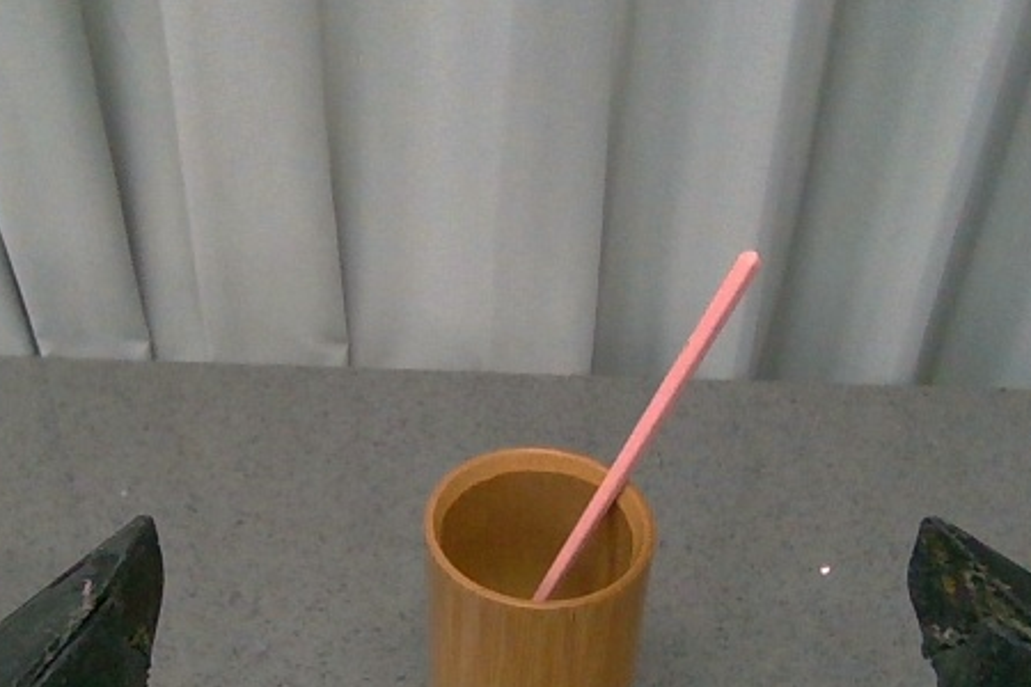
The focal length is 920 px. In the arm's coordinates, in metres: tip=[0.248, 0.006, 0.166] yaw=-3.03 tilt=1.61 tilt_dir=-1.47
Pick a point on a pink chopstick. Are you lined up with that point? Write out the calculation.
Pink chopstick: pixel (745, 269)
Spot straight below the gripper: below the picture
Error right in the picture ≈ 0.094 m
Error up in the picture ≈ 0.209 m
Picture right, in the arm's axes = (cos(yaw), sin(yaw)) = (cos(-3.03), sin(-3.03)) = (-0.994, -0.111)
Picture up, in the arm's axes = (-sin(yaw), cos(yaw)) = (0.111, -0.994)
Move = error right × picture right + error up × picture up = 0.094 × (-0.994, -0.111) + 0.209 × (0.111, -0.994) = (-0.070, -0.218) m
Goal = tip + move = (0.248, 0.006) + (-0.070, -0.218) = (0.178, -0.212) m
Length of the move = √((-0.070)² + (-0.218)²) = 0.229 m
Lined up (within 0.02 m)? 0.229 ≥ 0.02, so no
